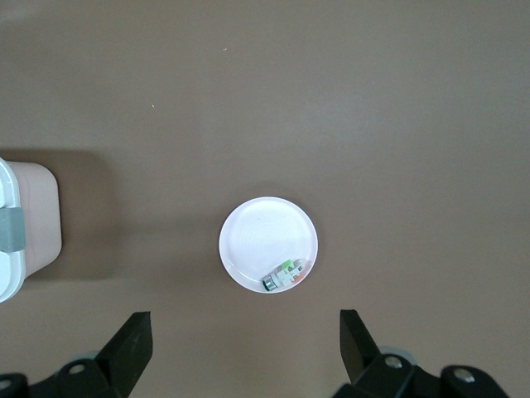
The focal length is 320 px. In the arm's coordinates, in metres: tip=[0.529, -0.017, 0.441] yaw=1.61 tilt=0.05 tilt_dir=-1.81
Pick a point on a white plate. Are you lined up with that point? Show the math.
White plate: pixel (267, 232)
Spot straight below the gripper: (269, 207)
Offset right in the picture ≈ -0.004 m
Offset up in the picture ≈ -0.048 m
Picture right, in the arm's axes = (cos(yaw), sin(yaw)) = (cos(1.61), sin(1.61)) = (-0.039, 0.999)
Picture up, in the arm's axes = (-sin(yaw), cos(yaw)) = (-0.999, -0.039)
Move = offset right × picture right + offset up × picture up = -0.004 × (-0.039, 0.999) + (-0.048) × (-0.999, -0.039) = (0.048, -0.002) m
Target = tip + move = (0.529, -0.017) + (0.048, -0.002) = (0.577, -0.019) m
Distance to move = √(0.048² + (-0.002)²) = 0.048 m
Lined up (within 0.02 m)? 0.048 ≥ 0.02, so no
